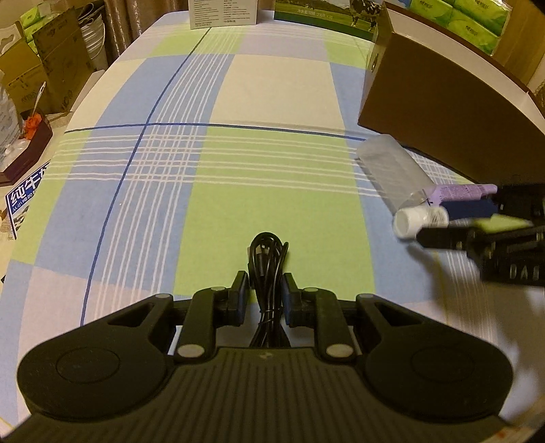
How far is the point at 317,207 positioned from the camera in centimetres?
20.8

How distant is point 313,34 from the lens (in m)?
0.39

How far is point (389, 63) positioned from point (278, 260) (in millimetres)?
202

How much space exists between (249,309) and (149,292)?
73 mm

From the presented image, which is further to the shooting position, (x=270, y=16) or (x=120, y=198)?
(x=270, y=16)

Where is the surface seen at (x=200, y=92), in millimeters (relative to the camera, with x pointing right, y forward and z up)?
(-79, 274, 150)

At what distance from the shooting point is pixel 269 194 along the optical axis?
0.21 metres

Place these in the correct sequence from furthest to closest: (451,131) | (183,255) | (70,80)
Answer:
1. (70,80)
2. (451,131)
3. (183,255)

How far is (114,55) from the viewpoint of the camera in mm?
1093

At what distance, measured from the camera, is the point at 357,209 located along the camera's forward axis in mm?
209

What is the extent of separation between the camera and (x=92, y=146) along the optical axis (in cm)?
22.8

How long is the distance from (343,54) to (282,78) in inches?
6.39

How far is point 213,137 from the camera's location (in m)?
0.24

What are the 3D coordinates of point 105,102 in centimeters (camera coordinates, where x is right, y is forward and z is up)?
(-21.5, 26.5, 15.4)

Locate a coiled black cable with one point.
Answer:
(267,262)

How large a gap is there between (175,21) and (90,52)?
35.13 inches

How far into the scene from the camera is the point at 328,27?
16.32 inches

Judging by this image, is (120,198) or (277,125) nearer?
(120,198)
